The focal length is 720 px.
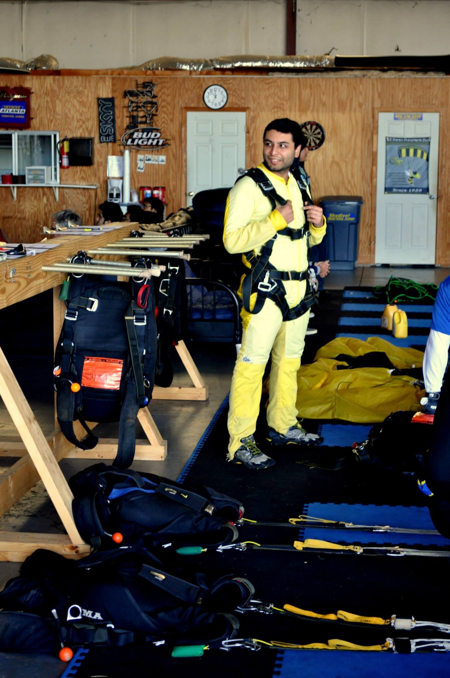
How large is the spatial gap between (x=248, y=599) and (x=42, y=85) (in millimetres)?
11337

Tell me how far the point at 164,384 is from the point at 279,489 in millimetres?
1037

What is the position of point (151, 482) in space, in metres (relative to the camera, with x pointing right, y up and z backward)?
(-0.32, -0.62, -3.12)

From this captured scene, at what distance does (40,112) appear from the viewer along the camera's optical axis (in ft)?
40.1

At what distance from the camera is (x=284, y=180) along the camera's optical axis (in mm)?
3799

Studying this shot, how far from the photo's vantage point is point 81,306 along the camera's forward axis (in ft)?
10.6

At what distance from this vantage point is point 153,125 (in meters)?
12.1

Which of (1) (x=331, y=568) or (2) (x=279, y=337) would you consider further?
(2) (x=279, y=337)

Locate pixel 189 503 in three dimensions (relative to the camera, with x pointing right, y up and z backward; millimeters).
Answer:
(-150, -694, -3051)

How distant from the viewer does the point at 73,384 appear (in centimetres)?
322

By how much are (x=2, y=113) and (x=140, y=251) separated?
976 centimetres

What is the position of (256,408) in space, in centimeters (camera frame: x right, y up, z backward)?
(17, -37, -385)

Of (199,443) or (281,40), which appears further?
(281,40)

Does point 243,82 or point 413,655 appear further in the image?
point 243,82

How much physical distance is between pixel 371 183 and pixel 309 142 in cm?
125

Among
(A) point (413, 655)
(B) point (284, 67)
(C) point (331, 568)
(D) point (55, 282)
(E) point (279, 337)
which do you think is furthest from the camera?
(B) point (284, 67)

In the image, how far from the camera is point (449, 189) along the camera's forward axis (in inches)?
477

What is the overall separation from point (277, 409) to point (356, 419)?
715 mm

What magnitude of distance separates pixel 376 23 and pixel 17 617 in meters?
12.7

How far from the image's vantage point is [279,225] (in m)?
3.61

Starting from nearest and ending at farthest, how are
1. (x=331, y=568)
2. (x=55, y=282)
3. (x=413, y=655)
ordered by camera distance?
(x=413, y=655) < (x=331, y=568) < (x=55, y=282)

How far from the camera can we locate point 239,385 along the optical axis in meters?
3.80

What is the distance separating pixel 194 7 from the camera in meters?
12.9
